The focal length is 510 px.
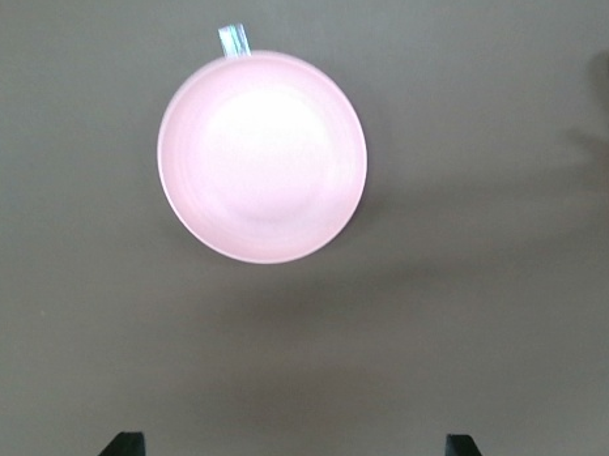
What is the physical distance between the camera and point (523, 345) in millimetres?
548

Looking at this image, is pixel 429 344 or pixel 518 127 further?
pixel 429 344

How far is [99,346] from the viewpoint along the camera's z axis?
565 millimetres

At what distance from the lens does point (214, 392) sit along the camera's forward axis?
1.880 ft

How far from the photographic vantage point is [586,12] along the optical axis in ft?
1.554

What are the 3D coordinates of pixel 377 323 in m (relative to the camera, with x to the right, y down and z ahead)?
(0.080, 0.105, 0.548)

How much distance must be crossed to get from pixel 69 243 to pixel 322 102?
0.300m

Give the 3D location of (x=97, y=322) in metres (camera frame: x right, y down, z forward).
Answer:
(-0.226, 0.103, 0.558)

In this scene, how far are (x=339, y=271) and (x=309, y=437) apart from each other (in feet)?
0.678

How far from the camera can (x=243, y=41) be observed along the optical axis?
1.609 feet

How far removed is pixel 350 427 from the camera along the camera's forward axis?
57.8 cm

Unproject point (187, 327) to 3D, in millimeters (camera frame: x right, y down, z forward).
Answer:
(-128, 109, 556)

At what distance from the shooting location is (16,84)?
0.506 meters

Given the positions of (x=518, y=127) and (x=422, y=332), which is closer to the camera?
(x=518, y=127)

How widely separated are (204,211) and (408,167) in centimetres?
20.9

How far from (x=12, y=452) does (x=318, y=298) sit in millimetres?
411

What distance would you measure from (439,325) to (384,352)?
0.067 metres

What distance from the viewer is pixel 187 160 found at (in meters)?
0.504

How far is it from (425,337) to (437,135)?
21.9cm

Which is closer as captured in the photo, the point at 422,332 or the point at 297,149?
the point at 297,149

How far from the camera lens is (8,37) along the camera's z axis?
0.496m
